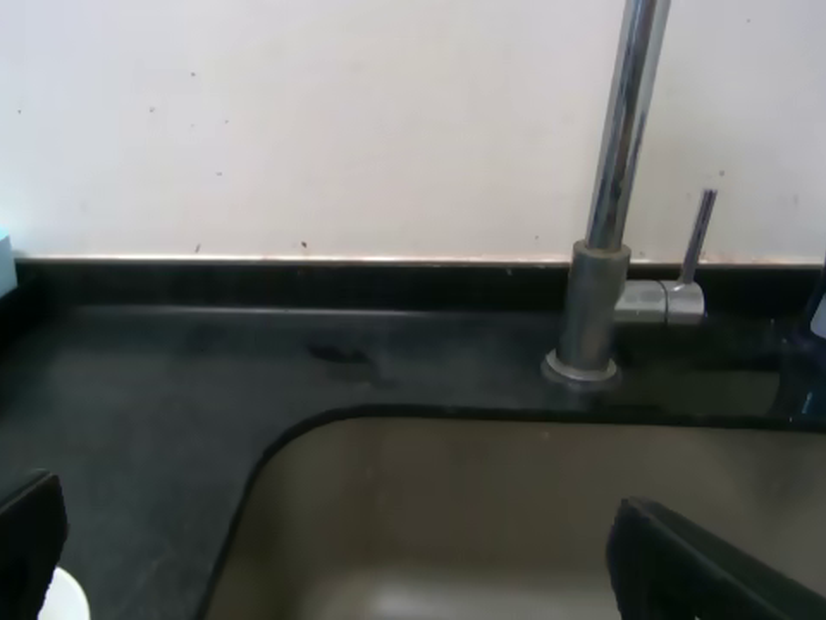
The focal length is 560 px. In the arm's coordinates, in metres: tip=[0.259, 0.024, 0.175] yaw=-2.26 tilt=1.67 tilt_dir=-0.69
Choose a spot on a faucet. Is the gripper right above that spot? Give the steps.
Faucet: at (615, 205)
Spot straight below the gripper: below the image
Gap right in the image ≈ 0.167 m
Gap up in the image ≈ 0.321 m
Image right, in the arm's axes = (cos(yaw), sin(yaw)) = (cos(-2.26), sin(-2.26)) = (-0.636, -0.772)
Image up, in the arm's axes = (-sin(yaw), cos(yaw)) = (0.772, -0.636)
Move = gap right * image right + gap up * image up = 0.167 * (-0.636, -0.772) + 0.321 * (0.772, -0.636) = (0.142, -0.333) m
Target = tip + move = (0.259, 0.024) + (0.142, -0.333) = (0.401, -0.309) m
Distance to move = sqrt(0.142^2 + (-0.333)^2) = 0.362 m
Lined up (within 0.02 m)? 0.362 >= 0.02, so no
